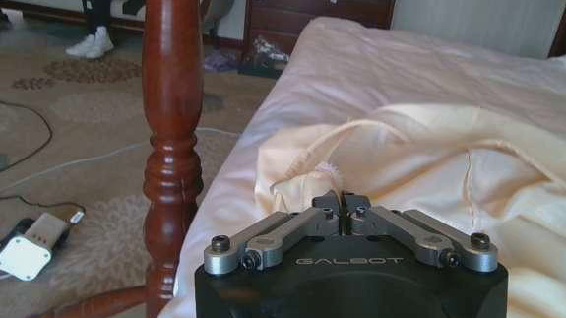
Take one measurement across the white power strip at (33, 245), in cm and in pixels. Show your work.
Actual size ≈ 9.4 cm
Edges: (20, 235), (50, 259)
Size in the image = √((50 - 20)² + (259 - 235)²) = 38 px
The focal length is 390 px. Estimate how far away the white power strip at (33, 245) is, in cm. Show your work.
Depth = focal length × actual size / size in the image = 390 × 9.4 / 38 = 96.5 cm
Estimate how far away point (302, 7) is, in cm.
307.0
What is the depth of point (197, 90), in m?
0.644
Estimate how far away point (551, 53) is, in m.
3.542
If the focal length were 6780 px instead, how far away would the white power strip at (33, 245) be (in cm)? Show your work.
Depth = focal length × actual size / size in the image = 6780 × 9.4 / 38 = 1677.2 cm
